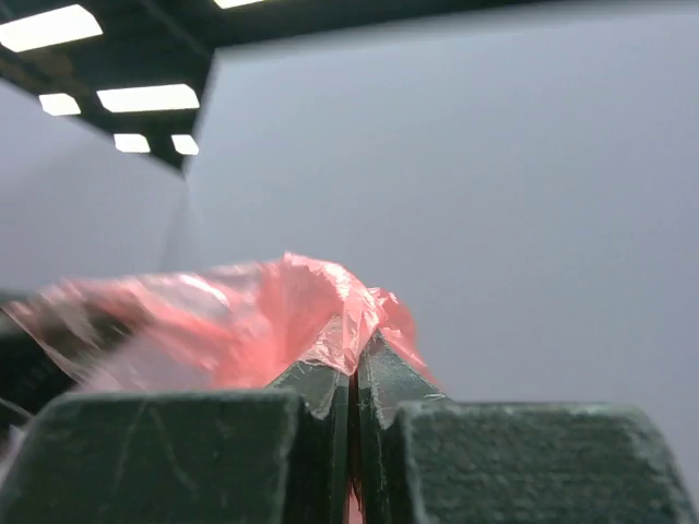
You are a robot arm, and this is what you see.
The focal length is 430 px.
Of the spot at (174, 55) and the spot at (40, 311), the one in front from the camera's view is the spot at (40, 311).
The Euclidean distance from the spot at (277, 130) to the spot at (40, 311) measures sixty centimetres.
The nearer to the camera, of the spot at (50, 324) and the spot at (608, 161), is the spot at (50, 324).
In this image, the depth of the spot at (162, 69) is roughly two hundred seventy-three centimetres.
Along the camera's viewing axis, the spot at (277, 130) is seventy-seven centimetres out.
